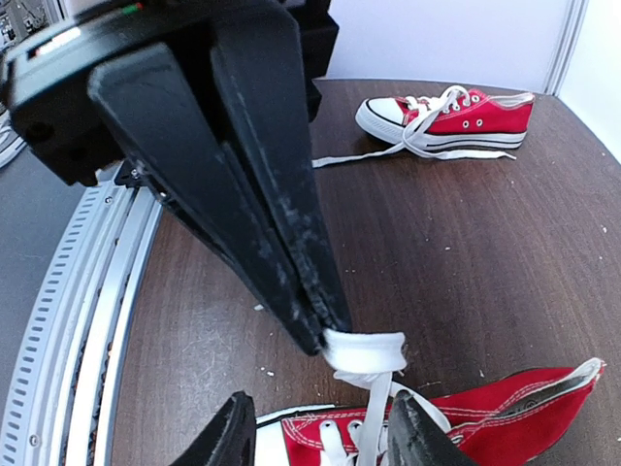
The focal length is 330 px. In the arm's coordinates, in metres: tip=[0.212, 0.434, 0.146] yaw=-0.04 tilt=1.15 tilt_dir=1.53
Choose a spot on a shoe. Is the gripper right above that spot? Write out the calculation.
Shoe: pixel (421, 125)
Where the gripper would land: (320, 436)
Gap right in the picture ≈ 0.122 m
Gap up in the picture ≈ 0.308 m
Picture right, in the arm's axes = (cos(yaw), sin(yaw)) = (cos(-0.04), sin(-0.04)) = (0.999, -0.040)
Picture up, in the arm's axes = (-sin(yaw), cos(yaw)) = (0.040, 0.999)
Move = gap right × picture right + gap up × picture up = 0.122 × (0.999, -0.040) + 0.308 × (0.040, 0.999) = (0.134, 0.303) m
Target = tip + move = (0.212, 0.434) + (0.134, 0.303) = (0.346, 0.737) m
Length of the move = √(0.134² + 0.303²) = 0.331 m
Lined up (within 0.02 m)? 0.331 ≥ 0.02, so no
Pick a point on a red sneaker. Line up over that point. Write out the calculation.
Red sneaker: pixel (506, 421)
Where the gripper would land: (320, 436)
Gap right in the picture ≈ 0.114 m
Gap up in the picture ≈ -0.003 m
Picture right, in the arm's axes = (cos(yaw), sin(yaw)) = (cos(-0.04), sin(-0.04)) = (0.999, -0.040)
Picture up, in the arm's axes = (-sin(yaw), cos(yaw)) = (0.040, 0.999)
Move = gap right × picture right + gap up × picture up = 0.114 × (0.999, -0.040) + (-0.003) × (0.040, 0.999) = (0.114, -0.008) m
Target = tip + move = (0.212, 0.434) + (0.114, -0.008) = (0.326, 0.426) m
Length of the move = √(0.114² + (-0.008)²) = 0.114 m
Lined up before the move (within 0.02 m)? 0.114 ≥ 0.02, so no
